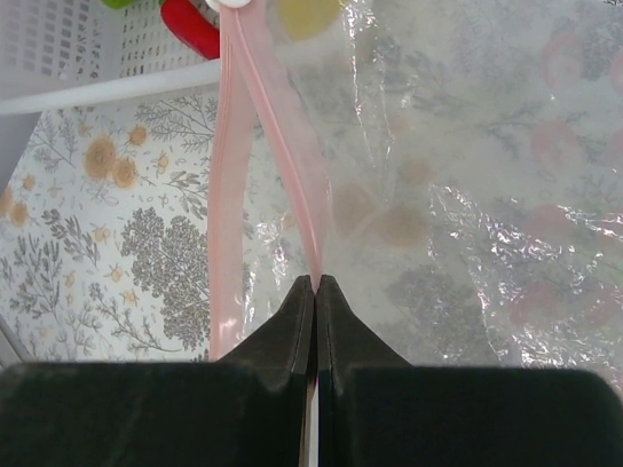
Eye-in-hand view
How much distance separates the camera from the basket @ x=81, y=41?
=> 17.0 inches
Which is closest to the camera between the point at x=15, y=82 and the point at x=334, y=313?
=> the point at x=334, y=313
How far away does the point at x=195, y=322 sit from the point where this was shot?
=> 15.3 inches
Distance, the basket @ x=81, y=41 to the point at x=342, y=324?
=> 17.8 inches
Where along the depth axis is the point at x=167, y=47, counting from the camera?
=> 16.4 inches
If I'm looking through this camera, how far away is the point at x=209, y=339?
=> 15.0 inches
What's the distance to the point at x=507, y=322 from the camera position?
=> 10.9 inches
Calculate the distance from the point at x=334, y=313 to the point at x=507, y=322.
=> 8.3 inches
